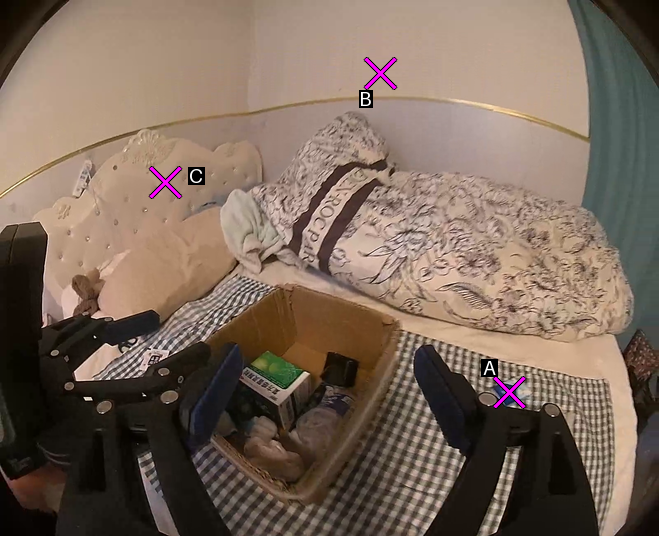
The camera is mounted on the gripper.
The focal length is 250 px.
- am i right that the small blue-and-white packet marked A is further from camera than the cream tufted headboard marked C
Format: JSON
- {"value": false}
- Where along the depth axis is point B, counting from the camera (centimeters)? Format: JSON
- {"value_cm": 95.9}
